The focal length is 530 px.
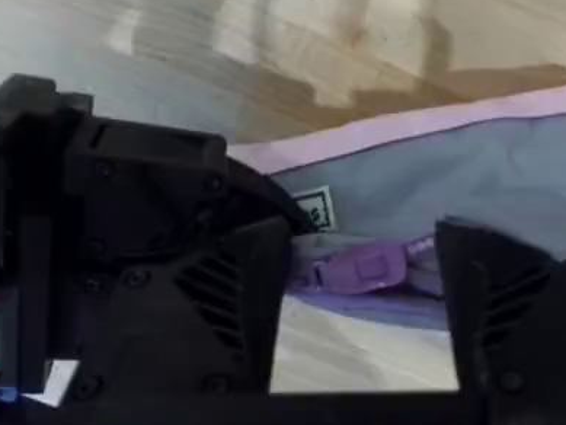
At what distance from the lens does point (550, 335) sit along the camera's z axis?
11.5 centimetres

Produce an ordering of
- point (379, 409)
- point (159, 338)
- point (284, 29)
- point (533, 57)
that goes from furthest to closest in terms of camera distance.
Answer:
point (284, 29)
point (533, 57)
point (159, 338)
point (379, 409)

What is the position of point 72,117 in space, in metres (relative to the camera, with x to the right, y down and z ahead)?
(-0.072, -0.033, 0.196)

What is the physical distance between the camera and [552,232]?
0.621ft

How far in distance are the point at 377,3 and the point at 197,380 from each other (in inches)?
7.47

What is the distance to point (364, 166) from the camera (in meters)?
0.234

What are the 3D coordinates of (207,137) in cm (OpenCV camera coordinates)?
(-2.9, -2.9, 21.3)

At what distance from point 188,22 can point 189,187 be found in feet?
0.381

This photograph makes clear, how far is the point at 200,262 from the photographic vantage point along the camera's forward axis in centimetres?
16.2

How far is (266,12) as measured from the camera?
256mm

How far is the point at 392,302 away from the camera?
20.0 centimetres

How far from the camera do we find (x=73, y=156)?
0.592ft

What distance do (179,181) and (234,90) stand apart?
4.18 inches

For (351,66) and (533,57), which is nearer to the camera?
(533,57)

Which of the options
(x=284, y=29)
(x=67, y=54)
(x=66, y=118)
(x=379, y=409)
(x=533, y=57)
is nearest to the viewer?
(x=379, y=409)

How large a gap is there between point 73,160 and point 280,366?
0.786 ft

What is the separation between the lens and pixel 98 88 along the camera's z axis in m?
0.300

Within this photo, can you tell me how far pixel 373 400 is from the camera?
104 mm

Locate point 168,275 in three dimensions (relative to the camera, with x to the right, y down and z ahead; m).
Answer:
(-0.031, 0.017, 0.153)

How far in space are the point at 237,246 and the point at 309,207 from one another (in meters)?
0.074

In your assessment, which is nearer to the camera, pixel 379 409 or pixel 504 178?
pixel 379 409

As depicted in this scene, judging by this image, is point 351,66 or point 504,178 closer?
point 504,178

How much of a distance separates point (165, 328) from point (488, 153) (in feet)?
0.480
